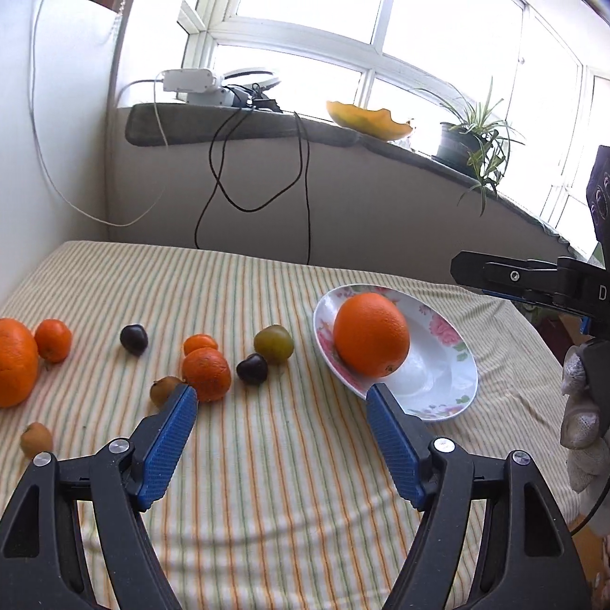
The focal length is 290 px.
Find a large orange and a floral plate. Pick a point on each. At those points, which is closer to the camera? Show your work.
Large orange: at (371, 335), depth ≈ 21.4 cm
Floral plate: at (434, 384), depth ≈ 24.6 cm
Depths: 21.4 < 24.6
Closer to the camera: large orange
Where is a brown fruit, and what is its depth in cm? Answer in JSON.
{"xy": [160, 390], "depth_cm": 18.3}
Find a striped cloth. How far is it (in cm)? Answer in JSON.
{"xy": [280, 509], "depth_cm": 14.7}
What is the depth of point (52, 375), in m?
0.181
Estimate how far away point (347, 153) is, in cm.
46.0
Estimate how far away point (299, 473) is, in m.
0.170
